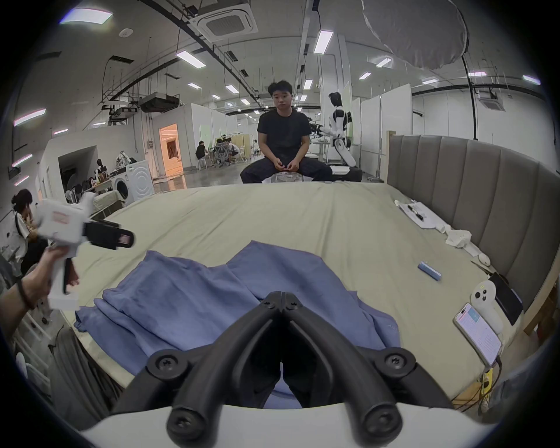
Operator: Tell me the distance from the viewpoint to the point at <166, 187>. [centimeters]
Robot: It's about 412.1 centimeters away.
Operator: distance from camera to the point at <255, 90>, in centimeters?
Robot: The depth is 586.2 centimeters.
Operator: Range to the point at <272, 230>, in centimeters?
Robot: It's 49.3 centimeters away.
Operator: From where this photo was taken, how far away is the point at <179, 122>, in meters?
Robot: 5.194 meters from the camera.
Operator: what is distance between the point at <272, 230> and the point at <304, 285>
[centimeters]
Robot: It comes to 24.3 centimeters.
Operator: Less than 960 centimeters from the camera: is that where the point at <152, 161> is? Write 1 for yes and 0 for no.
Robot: 1
